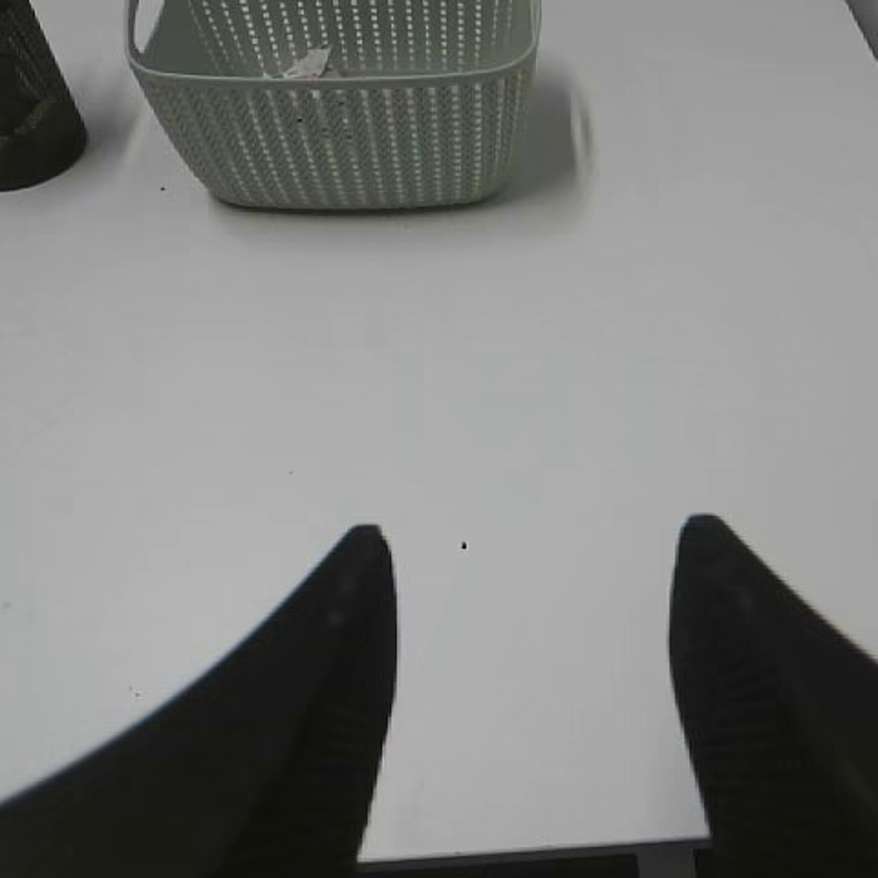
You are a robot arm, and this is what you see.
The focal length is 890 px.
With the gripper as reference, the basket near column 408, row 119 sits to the left.
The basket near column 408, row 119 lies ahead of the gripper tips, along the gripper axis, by 36.1 cm.
